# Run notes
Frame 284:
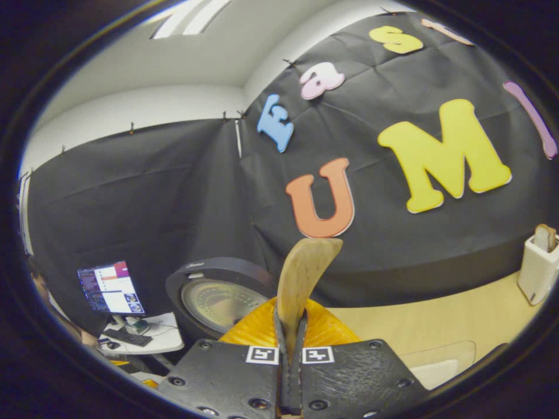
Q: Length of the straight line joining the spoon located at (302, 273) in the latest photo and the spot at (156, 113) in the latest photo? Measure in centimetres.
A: approximately 233.9 cm
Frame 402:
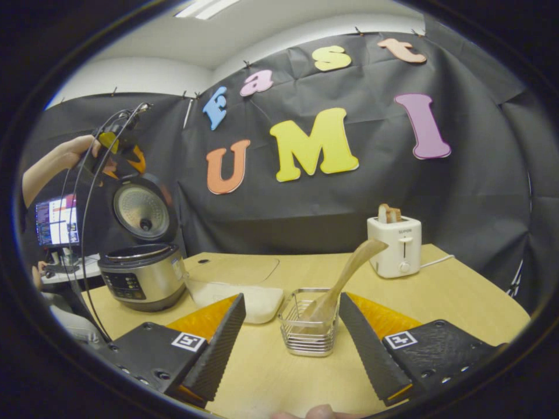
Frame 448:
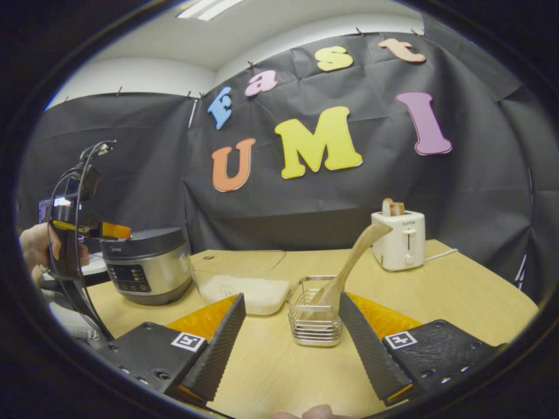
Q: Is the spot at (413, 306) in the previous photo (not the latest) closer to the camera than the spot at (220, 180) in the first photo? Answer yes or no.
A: yes
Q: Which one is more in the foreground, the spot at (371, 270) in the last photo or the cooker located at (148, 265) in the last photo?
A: the cooker located at (148, 265) in the last photo
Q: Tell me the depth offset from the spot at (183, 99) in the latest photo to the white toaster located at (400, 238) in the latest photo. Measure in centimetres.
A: approximately -81.3 cm
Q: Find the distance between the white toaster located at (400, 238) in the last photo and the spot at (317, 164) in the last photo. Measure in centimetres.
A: approximately 46.0 cm
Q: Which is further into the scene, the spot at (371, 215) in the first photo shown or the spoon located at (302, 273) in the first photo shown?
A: the spot at (371, 215) in the first photo shown
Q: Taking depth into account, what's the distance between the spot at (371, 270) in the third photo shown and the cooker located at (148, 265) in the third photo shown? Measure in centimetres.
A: approximately 58.8 cm
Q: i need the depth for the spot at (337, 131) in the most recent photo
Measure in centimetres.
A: approximately 68.0 cm
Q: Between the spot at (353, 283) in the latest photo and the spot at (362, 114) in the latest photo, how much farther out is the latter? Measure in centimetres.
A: approximately 20.1 cm
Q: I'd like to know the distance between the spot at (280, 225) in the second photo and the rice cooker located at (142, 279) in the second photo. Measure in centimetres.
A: approximately 58.9 cm
